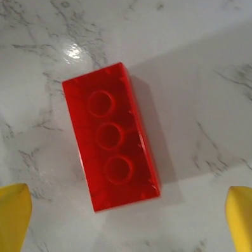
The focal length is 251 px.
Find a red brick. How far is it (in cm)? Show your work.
Pixel: (111, 136)
Endpoints: (94, 72), (128, 204)
Span in the image = √((128 − 94)² + (204 − 72)²) = 136 px
Real span ≈ 6.3 cm
Depth = focal length × real span ÷ span in the image = 251 × 6.3 ÷ 136 = 11.6 cm
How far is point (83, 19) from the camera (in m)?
0.148
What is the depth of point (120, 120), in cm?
11.7
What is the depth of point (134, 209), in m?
0.132
